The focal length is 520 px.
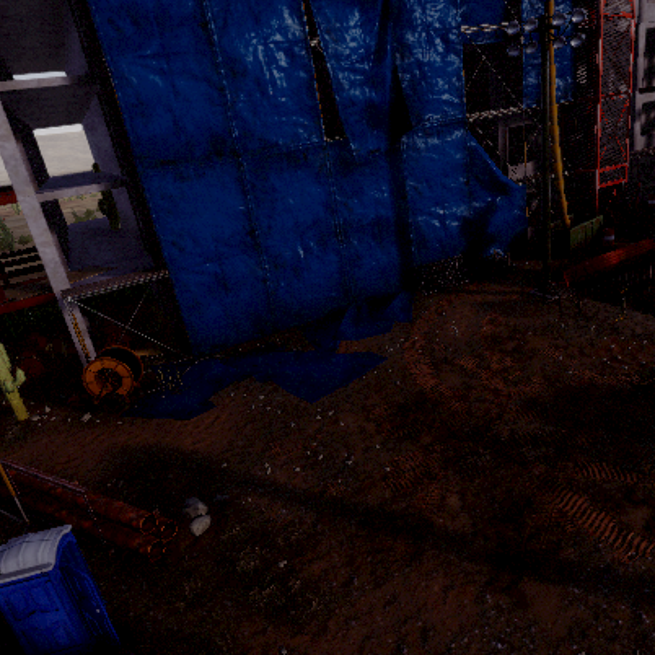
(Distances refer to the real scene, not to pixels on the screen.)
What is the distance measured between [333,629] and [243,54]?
20419 mm

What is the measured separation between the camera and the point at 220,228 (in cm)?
2272

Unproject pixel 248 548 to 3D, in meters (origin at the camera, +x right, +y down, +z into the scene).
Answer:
(-1.75, 5.03, 12.01)

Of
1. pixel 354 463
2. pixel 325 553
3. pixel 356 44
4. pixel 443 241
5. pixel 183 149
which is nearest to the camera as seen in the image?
pixel 325 553

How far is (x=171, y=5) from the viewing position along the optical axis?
1986 cm

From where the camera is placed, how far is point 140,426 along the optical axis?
18.9 metres

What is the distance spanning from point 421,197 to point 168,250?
12.6m

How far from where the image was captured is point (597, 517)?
36.2 ft

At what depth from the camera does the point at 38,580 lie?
388 inches

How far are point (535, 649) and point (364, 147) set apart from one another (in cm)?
2061

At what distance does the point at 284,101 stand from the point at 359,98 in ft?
11.3

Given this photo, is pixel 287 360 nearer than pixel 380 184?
Yes

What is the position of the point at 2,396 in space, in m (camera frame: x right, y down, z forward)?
(-13.53, 2.93, 23.15)

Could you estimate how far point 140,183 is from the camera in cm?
2103

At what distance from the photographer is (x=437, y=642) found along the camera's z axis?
9.19 metres

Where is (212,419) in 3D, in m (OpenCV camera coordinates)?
(-3.89, 3.19, 18.38)

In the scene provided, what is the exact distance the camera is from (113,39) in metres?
19.4

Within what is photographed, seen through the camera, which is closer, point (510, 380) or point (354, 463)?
point (354, 463)

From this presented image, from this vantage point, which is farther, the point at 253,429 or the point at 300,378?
the point at 300,378

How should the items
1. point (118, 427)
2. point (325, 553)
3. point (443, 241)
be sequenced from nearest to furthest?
point (325, 553) → point (118, 427) → point (443, 241)

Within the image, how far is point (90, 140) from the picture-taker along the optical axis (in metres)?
42.2

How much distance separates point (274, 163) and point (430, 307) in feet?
31.6

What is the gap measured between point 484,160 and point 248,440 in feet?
63.2
